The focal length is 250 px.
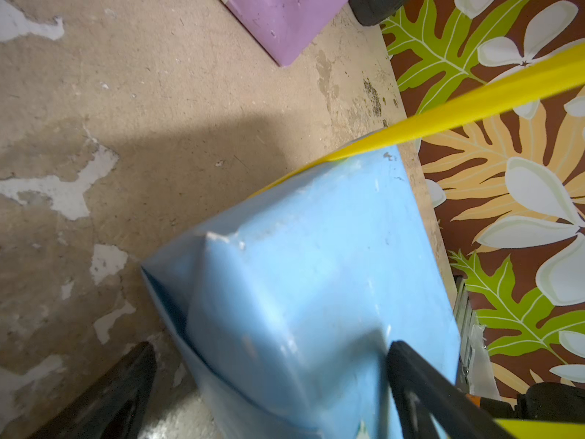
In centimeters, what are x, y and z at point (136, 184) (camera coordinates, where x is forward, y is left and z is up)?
(11.2, 7.5, 1.6)

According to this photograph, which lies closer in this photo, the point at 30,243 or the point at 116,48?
the point at 30,243

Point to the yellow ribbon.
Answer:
(495, 94)

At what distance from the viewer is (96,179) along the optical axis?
0.101 m

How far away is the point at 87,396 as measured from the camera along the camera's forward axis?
6.3cm

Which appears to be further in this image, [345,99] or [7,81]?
[345,99]

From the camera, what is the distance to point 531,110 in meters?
0.448

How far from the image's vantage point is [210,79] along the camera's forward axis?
6.16 inches

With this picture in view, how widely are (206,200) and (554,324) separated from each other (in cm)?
67.6

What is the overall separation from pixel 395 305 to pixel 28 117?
6.56 inches

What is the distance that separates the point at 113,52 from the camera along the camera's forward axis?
4.53 inches

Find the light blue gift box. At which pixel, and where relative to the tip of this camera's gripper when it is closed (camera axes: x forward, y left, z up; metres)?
(305, 273), offset (-0.023, -0.011, 0.035)

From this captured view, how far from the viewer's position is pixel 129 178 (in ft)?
0.362

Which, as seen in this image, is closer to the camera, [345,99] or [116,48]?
[116,48]

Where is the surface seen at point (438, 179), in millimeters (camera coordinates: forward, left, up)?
(558, -313, 82)

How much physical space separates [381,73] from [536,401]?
0.458m

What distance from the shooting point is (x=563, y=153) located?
1.443ft

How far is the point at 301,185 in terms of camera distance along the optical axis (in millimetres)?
85
